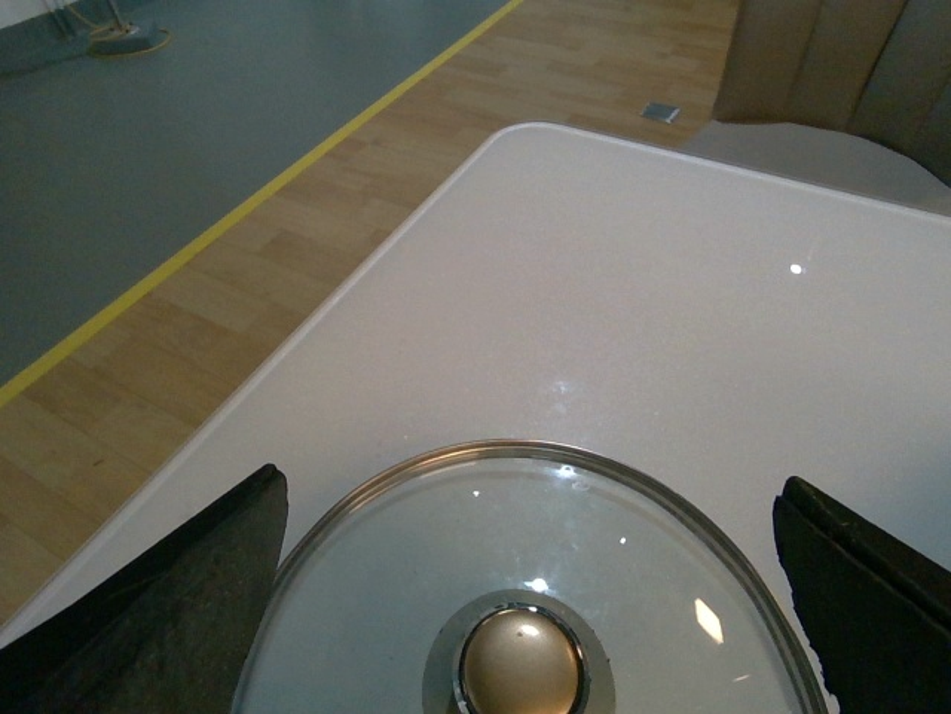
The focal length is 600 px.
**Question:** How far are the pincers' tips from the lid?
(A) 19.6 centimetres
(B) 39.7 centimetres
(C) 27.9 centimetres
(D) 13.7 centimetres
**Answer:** (A)

